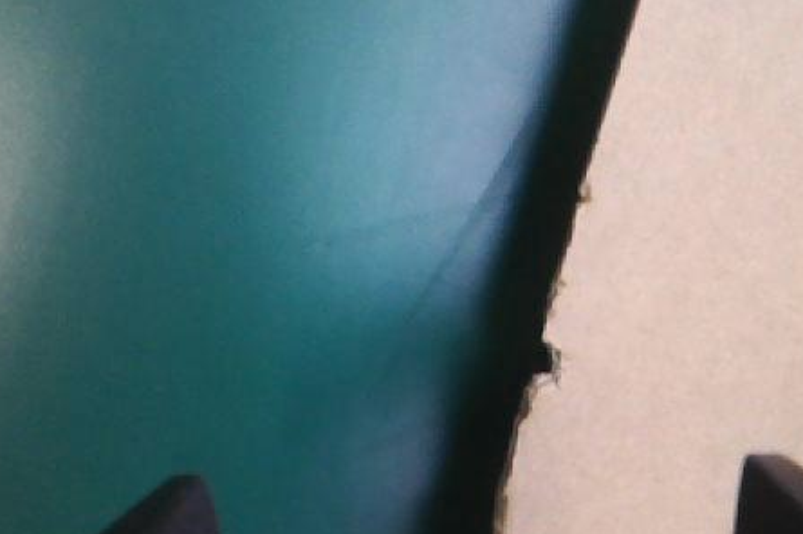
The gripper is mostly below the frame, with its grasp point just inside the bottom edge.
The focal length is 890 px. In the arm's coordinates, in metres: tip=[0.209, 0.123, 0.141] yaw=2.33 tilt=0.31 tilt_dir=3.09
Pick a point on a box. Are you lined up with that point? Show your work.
Box: pixel (766, 233)
Going straight down, the gripper lands at: (399, 400)
Error right in the image: about 0.081 m
Error up in the image: about 0.032 m
Image right, in the arm's axes = (cos(yaw), sin(yaw)) = (cos(2.33), sin(2.33)) = (-0.688, 0.725)
Image up, in the arm's axes = (-sin(yaw), cos(yaw)) = (-0.725, -0.688)
Move = error right * image right + error up * image up = 0.081 * (-0.688, 0.725) + 0.032 * (-0.725, -0.688) = (-0.079, 0.037) m
New position = tip + move = (0.209, 0.123) + (-0.079, 0.037) = (0.130, 0.160) m
Distance to move = sqrt((-0.079)^2 + 0.037^2) = 0.087 m
Lined up (within 0.02 m)? 0.087 >= 0.02, so no
